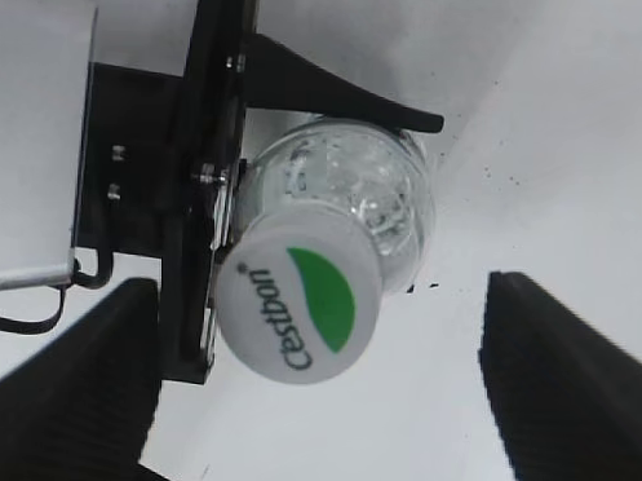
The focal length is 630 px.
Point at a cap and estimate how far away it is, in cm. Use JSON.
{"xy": [299, 285], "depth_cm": 11.9}
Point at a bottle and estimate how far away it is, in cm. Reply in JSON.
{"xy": [333, 220], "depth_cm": 12.7}
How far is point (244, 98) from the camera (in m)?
0.21
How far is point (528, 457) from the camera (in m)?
0.10
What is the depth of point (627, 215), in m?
0.28
